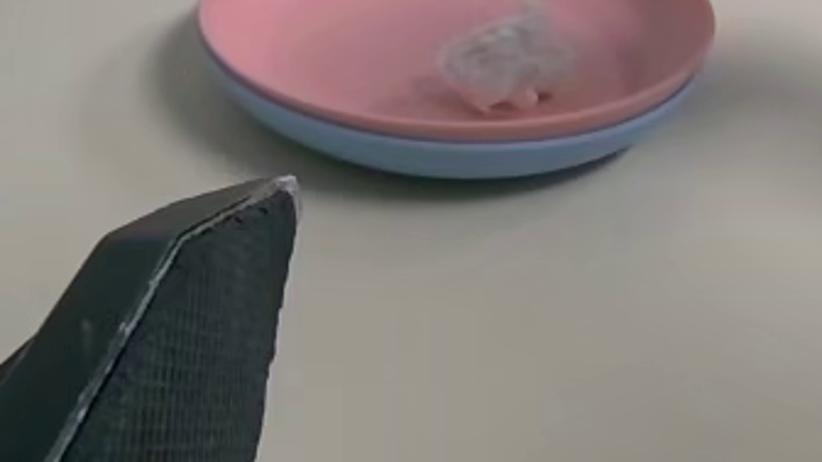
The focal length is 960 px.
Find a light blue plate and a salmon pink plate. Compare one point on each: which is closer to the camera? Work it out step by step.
Light blue plate: pixel (395, 155), depth: about 28.8 cm
Salmon pink plate: pixel (333, 15), depth: about 38.4 cm
Depths: 28.8 < 38.4
Closer to the camera: light blue plate
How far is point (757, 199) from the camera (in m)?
0.314
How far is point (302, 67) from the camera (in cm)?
34.6
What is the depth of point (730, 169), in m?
0.328
